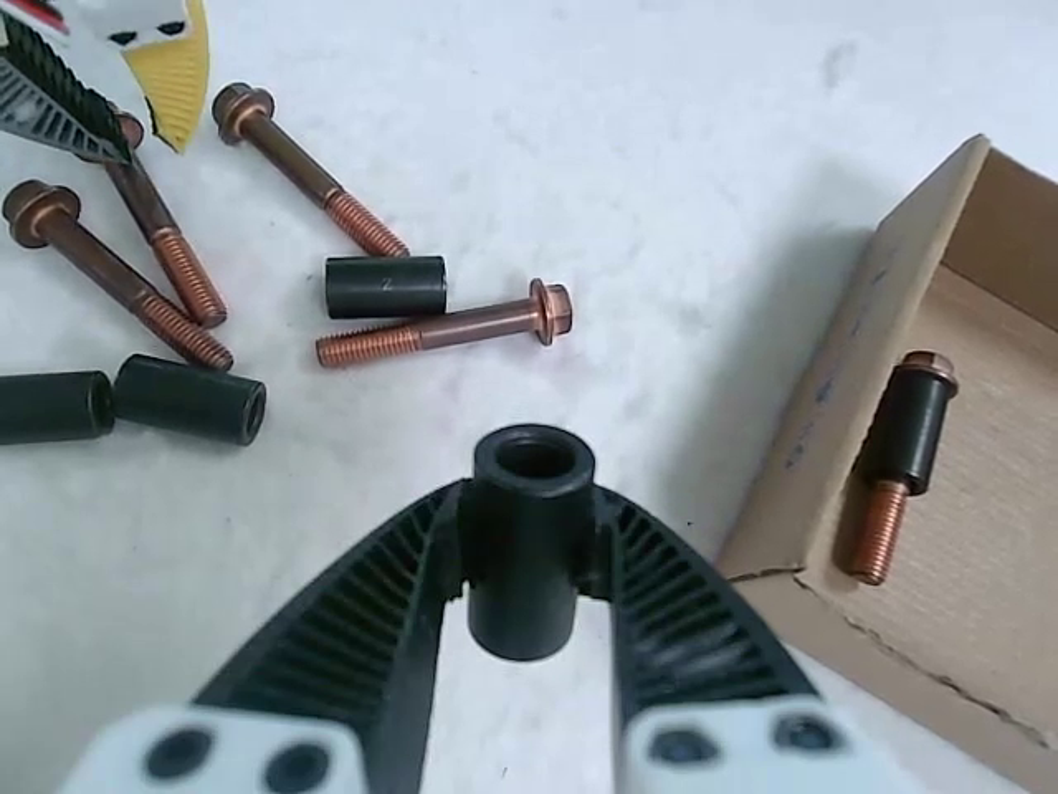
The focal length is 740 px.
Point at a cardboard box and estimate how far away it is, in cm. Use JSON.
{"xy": [827, 449], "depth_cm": 18.5}
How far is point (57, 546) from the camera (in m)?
0.181
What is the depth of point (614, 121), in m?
0.255
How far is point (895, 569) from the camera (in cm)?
21.7
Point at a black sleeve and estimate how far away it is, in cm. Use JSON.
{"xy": [382, 286], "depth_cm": 20.4}
